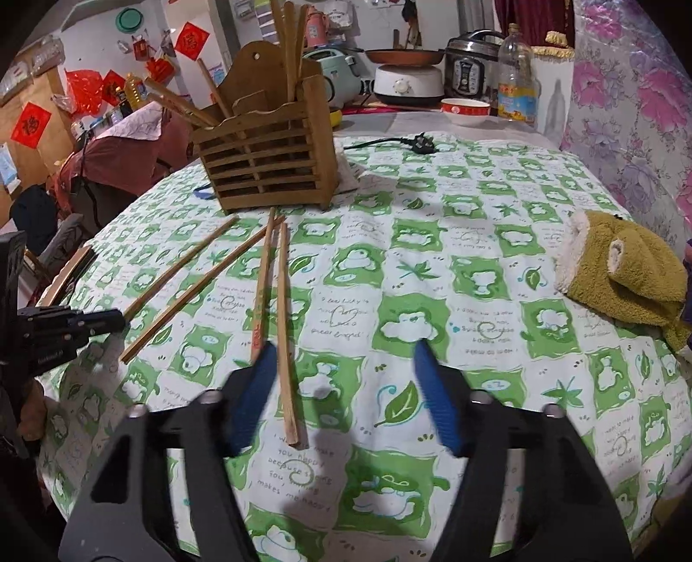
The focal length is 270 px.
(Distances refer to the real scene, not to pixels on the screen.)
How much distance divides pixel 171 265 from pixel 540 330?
329 mm

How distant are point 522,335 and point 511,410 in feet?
0.290

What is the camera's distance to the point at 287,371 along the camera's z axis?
0.142 metres

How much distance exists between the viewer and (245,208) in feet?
1.001

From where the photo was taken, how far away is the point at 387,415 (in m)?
0.118

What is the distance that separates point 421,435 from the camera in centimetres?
10.7

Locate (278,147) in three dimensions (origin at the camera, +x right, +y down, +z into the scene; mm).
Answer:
(-66, -126, 232)

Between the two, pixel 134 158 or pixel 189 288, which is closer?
pixel 189 288

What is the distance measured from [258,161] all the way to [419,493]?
30.0 cm

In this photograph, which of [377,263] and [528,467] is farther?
[377,263]

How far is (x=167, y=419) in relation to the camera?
0.198 feet

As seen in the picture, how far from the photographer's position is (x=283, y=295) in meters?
0.186

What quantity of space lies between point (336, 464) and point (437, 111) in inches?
32.17

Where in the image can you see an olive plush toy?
[627,277]

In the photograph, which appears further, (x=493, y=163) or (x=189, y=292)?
(x=493, y=163)

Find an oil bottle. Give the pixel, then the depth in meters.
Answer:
[517, 80], 0.409 meters

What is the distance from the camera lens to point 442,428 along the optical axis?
0.236 ft

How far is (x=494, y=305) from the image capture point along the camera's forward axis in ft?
0.500

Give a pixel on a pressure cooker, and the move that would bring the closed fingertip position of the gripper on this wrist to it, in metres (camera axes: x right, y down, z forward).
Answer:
[469, 65], offset (0.348, -0.633, 0.381)

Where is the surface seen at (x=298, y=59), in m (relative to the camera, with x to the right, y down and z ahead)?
(-0.039, -0.180, 0.162)
